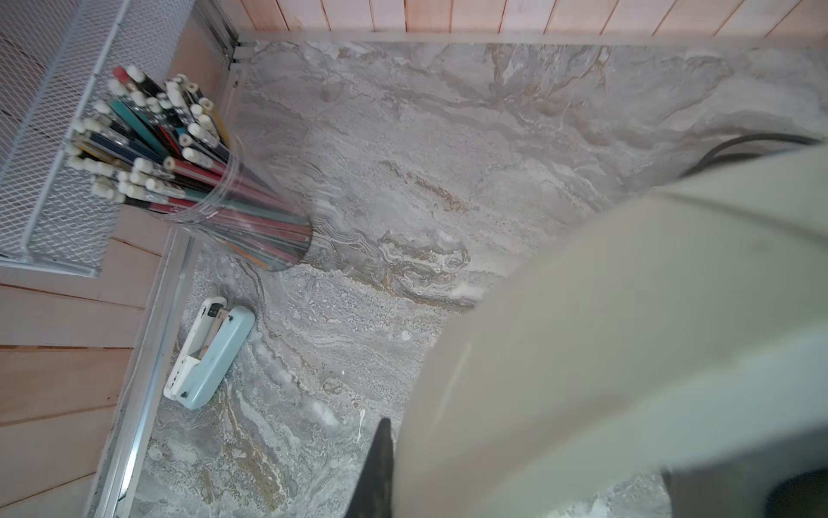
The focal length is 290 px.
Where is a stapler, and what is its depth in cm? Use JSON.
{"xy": [220, 330], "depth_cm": 30.4}
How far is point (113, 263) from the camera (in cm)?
35.1
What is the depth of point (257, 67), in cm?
42.0
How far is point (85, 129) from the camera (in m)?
0.18
